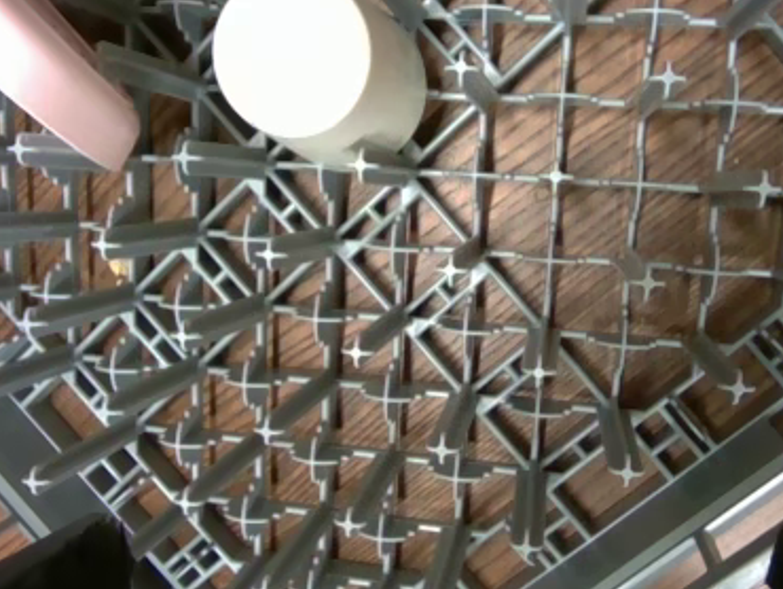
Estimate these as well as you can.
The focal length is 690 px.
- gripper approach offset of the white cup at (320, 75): 17.8 centimetres.
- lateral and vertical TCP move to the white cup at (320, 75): 4.6 centimetres left and 4.4 centimetres up.
